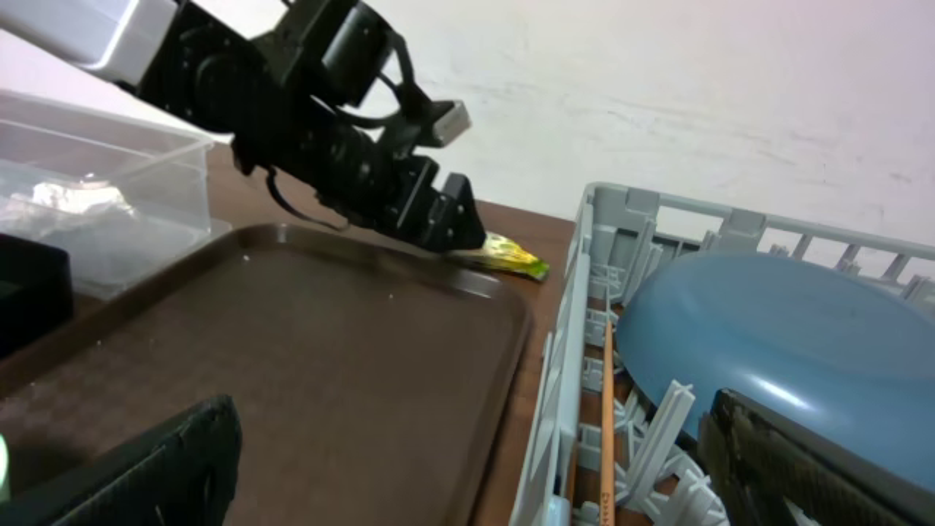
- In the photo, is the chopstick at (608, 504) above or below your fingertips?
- Below.
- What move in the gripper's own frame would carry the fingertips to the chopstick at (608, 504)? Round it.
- Right: 3in / down: 6in / forward: 4in.
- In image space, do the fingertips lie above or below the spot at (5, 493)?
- Above.
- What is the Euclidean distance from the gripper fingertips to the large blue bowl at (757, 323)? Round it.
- 9in.
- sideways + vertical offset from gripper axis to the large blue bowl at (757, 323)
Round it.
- Right: 6in / down: 3in.
